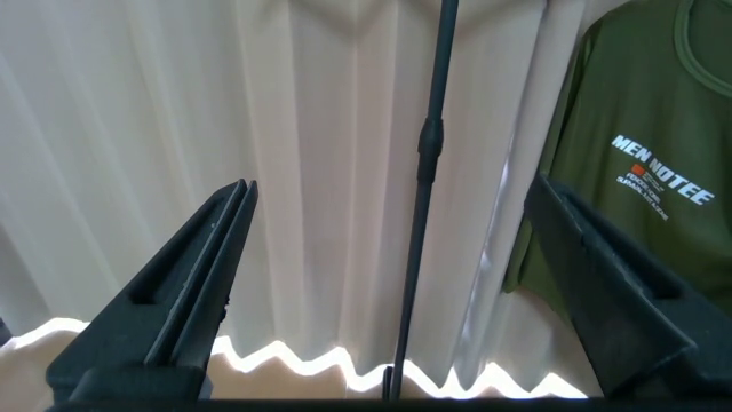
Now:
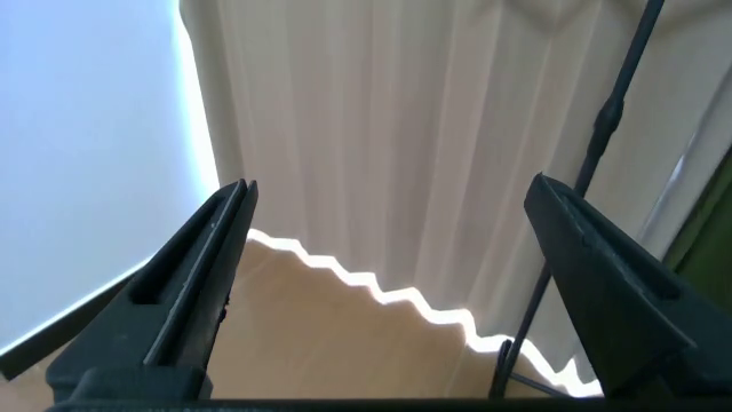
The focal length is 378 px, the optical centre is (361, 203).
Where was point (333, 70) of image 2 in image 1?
[93, 104]
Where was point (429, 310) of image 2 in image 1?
[300, 363]
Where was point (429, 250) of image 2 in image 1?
[283, 295]
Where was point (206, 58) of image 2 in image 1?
out of view
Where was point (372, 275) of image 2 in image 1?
[226, 339]
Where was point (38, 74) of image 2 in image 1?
out of view
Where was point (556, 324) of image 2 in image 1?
[430, 341]
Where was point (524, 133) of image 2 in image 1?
[351, 154]
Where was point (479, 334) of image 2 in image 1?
[358, 373]
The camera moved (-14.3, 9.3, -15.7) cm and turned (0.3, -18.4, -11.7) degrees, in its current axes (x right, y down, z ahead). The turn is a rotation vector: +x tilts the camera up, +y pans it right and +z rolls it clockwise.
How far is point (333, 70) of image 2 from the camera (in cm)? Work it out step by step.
Match in image 1: (93, 104)
Lens distortion: small
Without the rotation = (93, 104) rotated by (-0.3, 18.4, 11.7) degrees = (266, 86)
Parallax in x = 266 − 333 = -67 px
Pixels from centre = 266 − 361 = -95 px
Depth = (focal length × move right − pixels from centre × move ahead) / parallax = (378 × (-14.3) − (-95) × (-15.7)) / (-67) = (-5405.4 − 1491.5) / (-67) = -6896.9 / (-67) = 102.9 cm
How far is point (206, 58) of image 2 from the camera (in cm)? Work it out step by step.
Match in image 1: out of view, so can't triangulate
Estimated depth ≈ 120.3 cm
